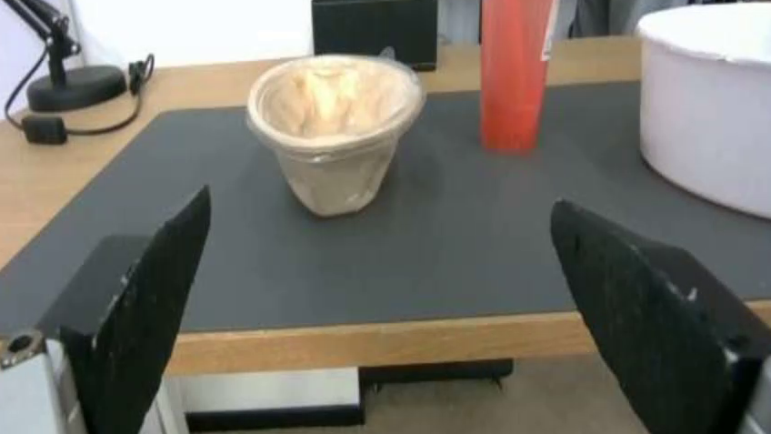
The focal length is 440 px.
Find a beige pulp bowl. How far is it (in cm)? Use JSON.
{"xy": [332, 115], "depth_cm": 45.4}
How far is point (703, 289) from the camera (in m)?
0.082
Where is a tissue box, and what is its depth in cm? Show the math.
Location: (353, 24)
Edges: (313, 27), (436, 27)
Size in the image = 436 - 313 = 123 px
Physical size ≈ 19.1 cm
Depth = focal length · physical size / size in the image = 440 · 19.1 / 123 = 68.3 cm
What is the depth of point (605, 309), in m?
0.102
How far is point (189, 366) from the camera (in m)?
0.294
